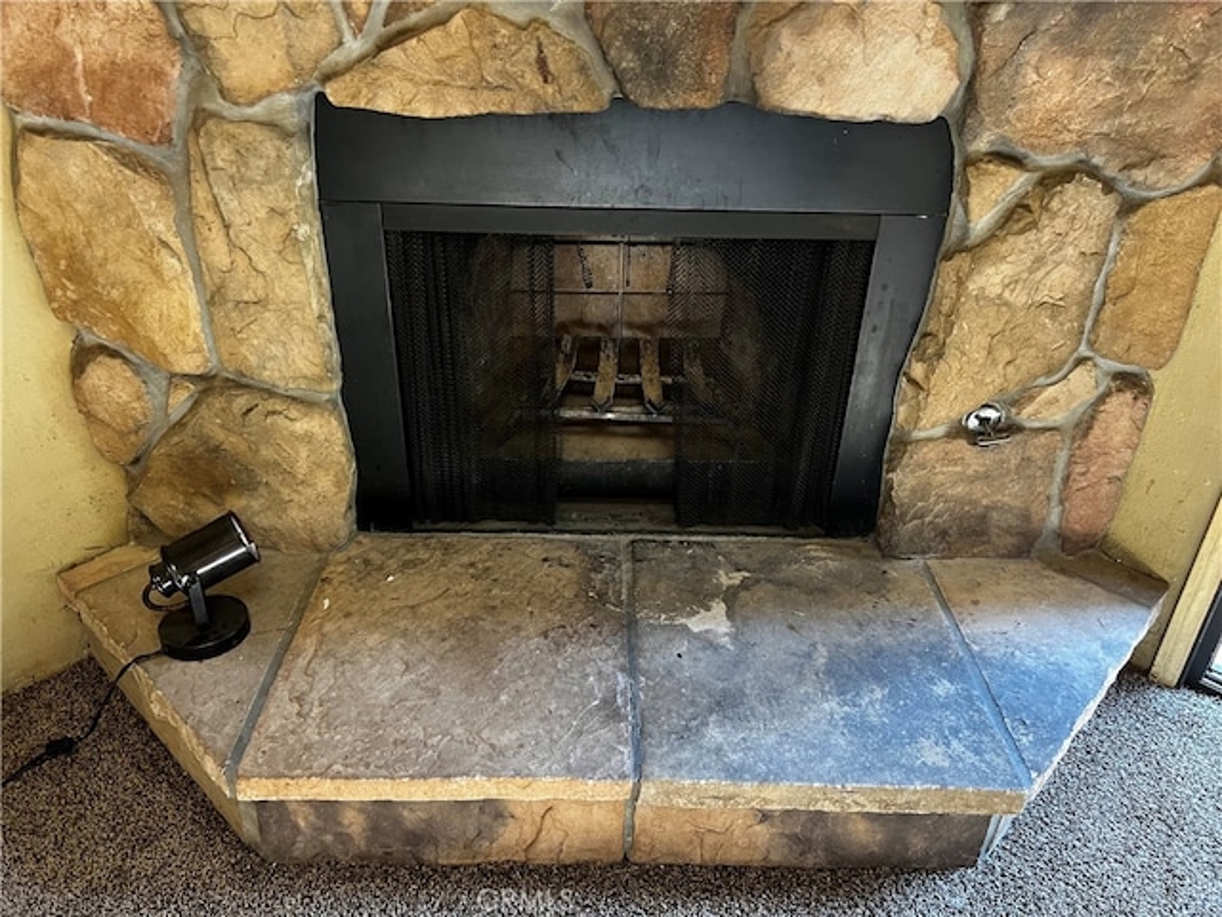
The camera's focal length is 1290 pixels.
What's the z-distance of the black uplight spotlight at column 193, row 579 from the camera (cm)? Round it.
216
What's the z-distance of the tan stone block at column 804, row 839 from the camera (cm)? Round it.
211
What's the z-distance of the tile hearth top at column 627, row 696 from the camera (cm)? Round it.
215
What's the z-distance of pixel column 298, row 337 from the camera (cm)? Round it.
225
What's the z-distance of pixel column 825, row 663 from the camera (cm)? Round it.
222
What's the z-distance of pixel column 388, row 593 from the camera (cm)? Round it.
235
